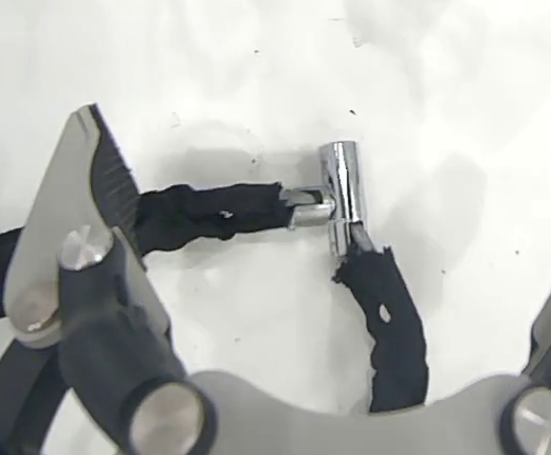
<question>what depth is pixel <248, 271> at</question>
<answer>0.244m</answer>
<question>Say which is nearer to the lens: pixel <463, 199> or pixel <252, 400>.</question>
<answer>pixel <252, 400></answer>
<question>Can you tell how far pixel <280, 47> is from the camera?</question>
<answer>0.237m</answer>
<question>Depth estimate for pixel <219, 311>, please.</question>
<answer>0.245m</answer>
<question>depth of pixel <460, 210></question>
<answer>0.243m</answer>
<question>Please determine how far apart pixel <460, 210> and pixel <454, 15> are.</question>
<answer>0.100m</answer>
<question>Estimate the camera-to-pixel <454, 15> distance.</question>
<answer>0.236m</answer>
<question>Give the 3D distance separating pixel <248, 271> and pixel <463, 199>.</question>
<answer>0.106m</answer>
